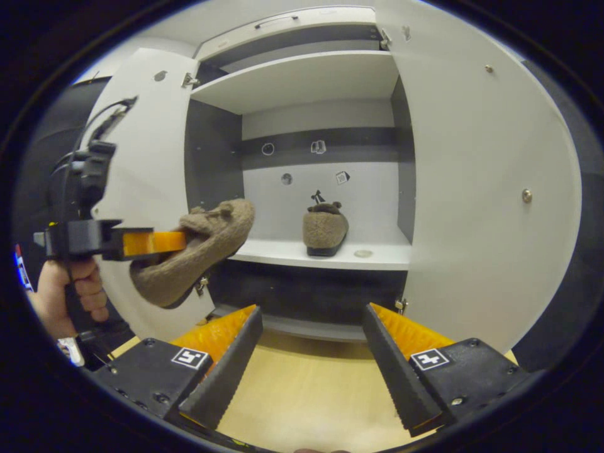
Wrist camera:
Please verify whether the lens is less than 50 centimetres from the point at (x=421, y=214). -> yes
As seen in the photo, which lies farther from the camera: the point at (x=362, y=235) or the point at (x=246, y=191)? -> the point at (x=246, y=191)
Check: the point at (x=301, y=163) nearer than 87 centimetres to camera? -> yes
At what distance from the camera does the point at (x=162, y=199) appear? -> approximately 33.8 centimetres
